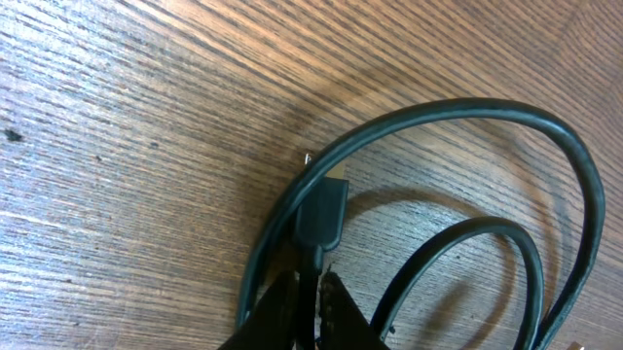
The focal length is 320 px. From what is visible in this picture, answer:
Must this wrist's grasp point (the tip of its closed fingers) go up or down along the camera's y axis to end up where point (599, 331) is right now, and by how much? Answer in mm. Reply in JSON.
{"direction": "down", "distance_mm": 47}

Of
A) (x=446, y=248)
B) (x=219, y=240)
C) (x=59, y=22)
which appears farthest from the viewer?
(x=446, y=248)

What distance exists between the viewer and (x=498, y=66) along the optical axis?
0.362ft

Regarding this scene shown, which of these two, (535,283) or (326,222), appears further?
(535,283)

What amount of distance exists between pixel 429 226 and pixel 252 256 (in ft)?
0.212

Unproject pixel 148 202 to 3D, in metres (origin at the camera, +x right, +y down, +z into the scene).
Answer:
(-0.045, 0.007, 0.086)

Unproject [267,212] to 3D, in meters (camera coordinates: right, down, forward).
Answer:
(-0.014, 0.011, 0.096)

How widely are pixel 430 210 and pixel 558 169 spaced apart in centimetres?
6.3

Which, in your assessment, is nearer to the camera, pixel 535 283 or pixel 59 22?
pixel 59 22

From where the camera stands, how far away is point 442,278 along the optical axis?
0.123 m

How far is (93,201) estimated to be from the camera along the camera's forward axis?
0.081 metres

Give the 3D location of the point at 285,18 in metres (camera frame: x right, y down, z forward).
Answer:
(-0.007, -0.043, 0.086)

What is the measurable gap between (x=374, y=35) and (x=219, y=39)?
45mm

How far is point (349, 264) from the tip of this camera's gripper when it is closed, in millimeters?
20

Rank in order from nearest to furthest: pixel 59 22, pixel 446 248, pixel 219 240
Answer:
pixel 59 22 → pixel 219 240 → pixel 446 248

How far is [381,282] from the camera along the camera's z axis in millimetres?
115

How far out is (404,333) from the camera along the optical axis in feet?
0.405

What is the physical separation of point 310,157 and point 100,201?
0.058 metres

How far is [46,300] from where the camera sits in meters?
0.083

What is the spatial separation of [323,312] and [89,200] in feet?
0.217

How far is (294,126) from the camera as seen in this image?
0.305 ft

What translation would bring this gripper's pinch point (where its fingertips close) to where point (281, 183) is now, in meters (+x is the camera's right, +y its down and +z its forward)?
(-0.008, -0.031, 0.000)

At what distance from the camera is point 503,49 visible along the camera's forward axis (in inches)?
4.30

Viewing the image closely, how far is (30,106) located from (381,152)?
0.308 ft

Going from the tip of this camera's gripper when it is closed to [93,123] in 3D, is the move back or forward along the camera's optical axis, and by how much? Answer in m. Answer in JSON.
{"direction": "back", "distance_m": 0.017}

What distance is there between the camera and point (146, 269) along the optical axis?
8.9 cm

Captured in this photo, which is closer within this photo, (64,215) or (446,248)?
(64,215)
